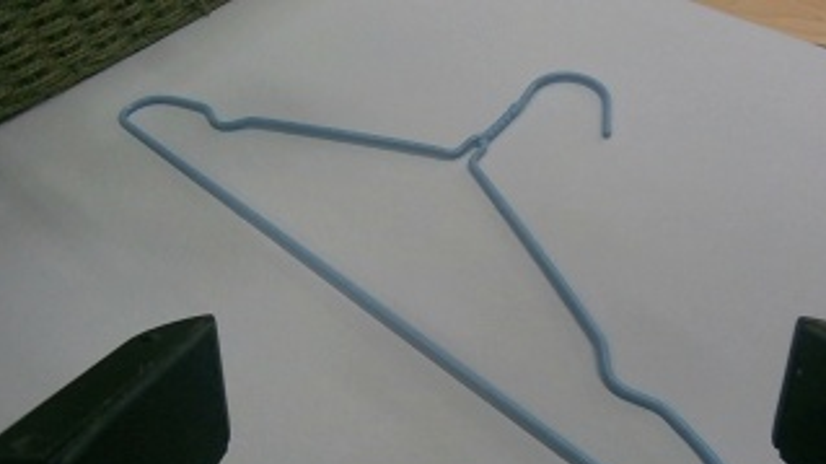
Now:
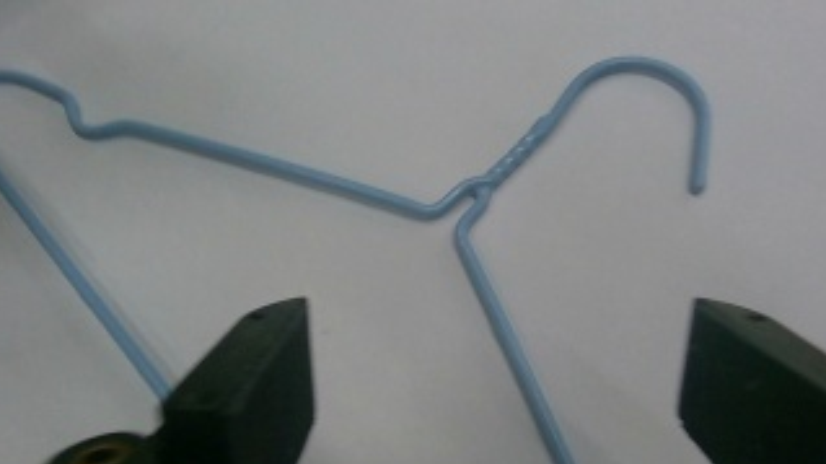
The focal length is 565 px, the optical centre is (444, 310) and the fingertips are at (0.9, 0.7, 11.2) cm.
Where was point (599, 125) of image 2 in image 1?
[548, 108]
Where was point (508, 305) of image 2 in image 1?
[506, 197]
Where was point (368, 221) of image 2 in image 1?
[415, 161]
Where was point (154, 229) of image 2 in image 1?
[277, 175]
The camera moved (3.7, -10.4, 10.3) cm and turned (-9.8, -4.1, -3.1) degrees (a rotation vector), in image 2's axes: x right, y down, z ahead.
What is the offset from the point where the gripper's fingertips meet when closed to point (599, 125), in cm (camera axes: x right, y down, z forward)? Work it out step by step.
Same point in image 1: (548, 108)
Lens distortion: small
Corrected for the turn = (548, 108) rotated by (9.8, 4.1, 3.1) degrees = (616, -6)
Disparity in y = -6 − 125 = -131 px
Pixels from centre = -6 − 310 = -316 px
Depth = (focal length × move down − pixels from centre × move ahead) / disparity = (565 × (-10.4) − (-316) × 10.3) / (-131) = (-5876 − (-3254.8)) / (-131) = -2621.2 / (-131) = 20.0 cm
Right of the camera = (x − centre x) × depth / focal length = (599 − 444) × 20.0 / 565 = 5.5 cm
Down from the camera = (y − centre y) × depth / focal length = (125 − 310) × 20.0 / 565 = -6.5 cm
Offset = (right, down, depth) − fingertips = (5.5, -6.5, 20.0) − (0.9, 0.7, 11.2) = (4.6, -7.2, 8.8) cm
If I closed now, would that point be between the fingertips? no
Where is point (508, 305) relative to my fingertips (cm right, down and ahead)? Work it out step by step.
Same point in image 1: (506, 197)
Lens distortion: small
Corrected for the turn = (506, 197) rotated by (9.8, 4.1, 3.1) degrees = (561, 95)
Disparity in y = 95 − 305 = -210 px
Pixels from centre = 95 − 310 = -215 px
Depth = (focal length × move down − pixels from centre × move ahead) / disparity = (565 × (-10.4) − (-215) × 10.3) / (-210) = (-5876 − (-2214.5)) / (-210) = -3661.5 / (-210) = 17.4 cm
Right of the camera = (x − centre x) × depth / focal length = (508 − 444) × 17.4 / 565 = 2.0 cm
Down from the camera = (y − centre y) × depth / focal length = (305 − 310) × 17.4 / 565 = -0.2 cm
Offset = (right, down, depth) − fingertips = (2.0, -0.2, 17.4) − (0.9, 0.7, 11.2) = (1.1, -0.9, 6.2) cm
If I closed now, would that point be between the fingertips? no
